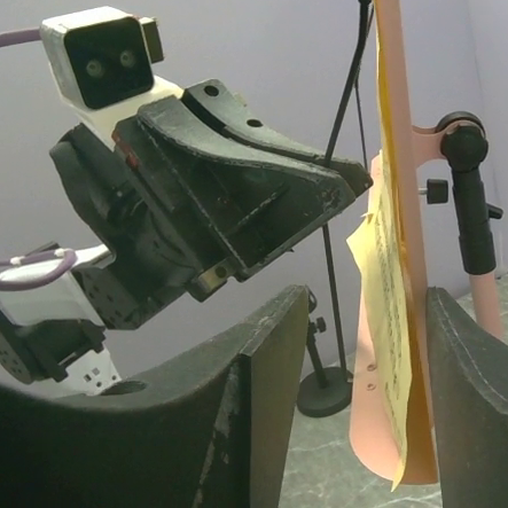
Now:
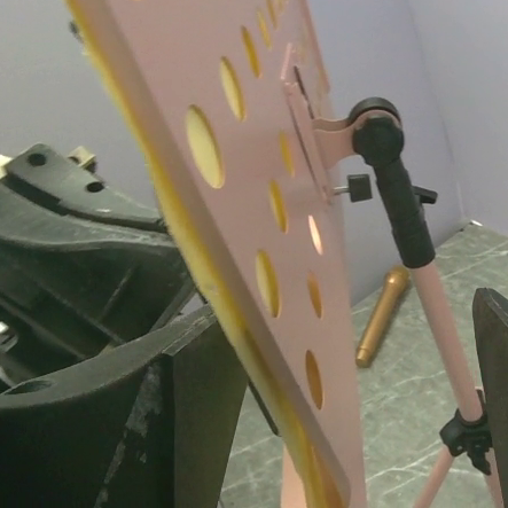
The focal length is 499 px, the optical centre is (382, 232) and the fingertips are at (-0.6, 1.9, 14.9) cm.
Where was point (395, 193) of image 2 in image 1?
[468, 199]
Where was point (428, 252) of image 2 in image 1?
[489, 262]
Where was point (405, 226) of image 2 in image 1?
[472, 232]
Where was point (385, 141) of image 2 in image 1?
[471, 147]
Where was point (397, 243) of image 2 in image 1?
[461, 248]
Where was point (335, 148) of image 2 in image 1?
[424, 150]
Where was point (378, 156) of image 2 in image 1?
[462, 161]
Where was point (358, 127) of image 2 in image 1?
[448, 133]
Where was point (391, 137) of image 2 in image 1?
[477, 144]
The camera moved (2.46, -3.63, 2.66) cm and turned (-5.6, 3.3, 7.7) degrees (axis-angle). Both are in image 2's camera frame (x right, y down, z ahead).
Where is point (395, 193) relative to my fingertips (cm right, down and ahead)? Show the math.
In image 1: (468, 199)
Lens distortion: small
Corrected for the turn = (468, 199) rotated by (5.6, -3.3, -7.7) degrees = (431, 141)
Shift in y = 141 - 193 = -52 px
Pixels from centre = 141 - 232 = -91 px
Depth = (focal length × move down - pixels from centre × move ahead) / shift = (499 × (-3.63) - (-91) × 2.66) / (-52) = (-1811.37 - (-242.06)) / (-52) = -1569.31 / (-52) = 30.2 cm
Right of the camera = (x - centre x) × depth / focal length = (395 - 382) × 30.2 / 499 = 0.8 cm
Down from the camera = (y - centre y) × depth / focal length = (193 - 232) × 30.2 / 499 = -2.4 cm
Offset = (right, down, depth) - fingertips = (0.8, -2.4, 30.2) - (-0.6, 1.9, 14.9) = (1.4, -4.3, 15.3) cm
Would the fingertips close on that exact spot? no
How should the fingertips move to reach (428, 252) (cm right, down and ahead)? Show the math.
In image 1: (489, 262)
Lens distortion: small
Corrected for the turn = (489, 262) rotated by (5.6, -3.3, -7.7) degrees = (459, 201)
Shift in y = 201 - 252 = -51 px
Pixels from centre = 201 - 232 = -31 px
Depth = (focal length × move down - pixels from centre × move ahead) / shift = (499 × (-3.63) - (-31) × 2.66) / (-51) = (-1811.37 - (-82.46)) / (-51) = -1728.91 / (-51) = 33.9 cm
Right of the camera = (x - centre x) × depth / focal length = (428 - 382) × 33.9 / 499 = 3.1 cm
Down from the camera = (y - centre y) × depth / focal length = (252 - 232) × 33.9 / 499 = 1.4 cm
Offset = (right, down, depth) - fingertips = (3.1, 1.4, 33.9) - (-0.6, 1.9, 14.9) = (3.7, -0.5, 19.0) cm
Would the fingertips close on that exact spot? no
